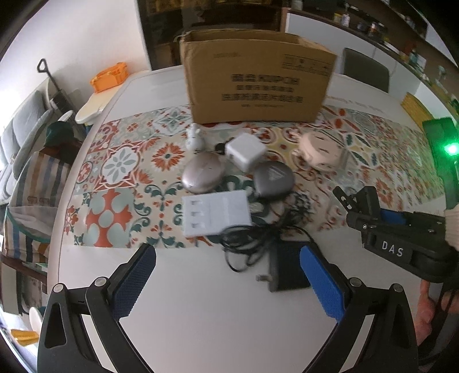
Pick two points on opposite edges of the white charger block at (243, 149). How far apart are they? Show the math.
Physical size ≈ 4.7 cm
Endpoints: (233, 138), (257, 163)
Size in pixels = sqrt((257 - 233)^2 + (163 - 138)^2) = 35 px
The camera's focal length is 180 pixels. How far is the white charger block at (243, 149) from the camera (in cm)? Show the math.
Depth = focal length * physical size / size in pixels = 180 * 4.7 / 35 = 24.2 cm
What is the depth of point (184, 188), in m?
0.229
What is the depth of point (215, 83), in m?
0.219
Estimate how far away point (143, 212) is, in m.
0.212
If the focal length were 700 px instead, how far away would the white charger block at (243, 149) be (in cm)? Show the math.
Depth = focal length * physical size / size in pixels = 700 * 4.7 / 35 = 94.0 cm
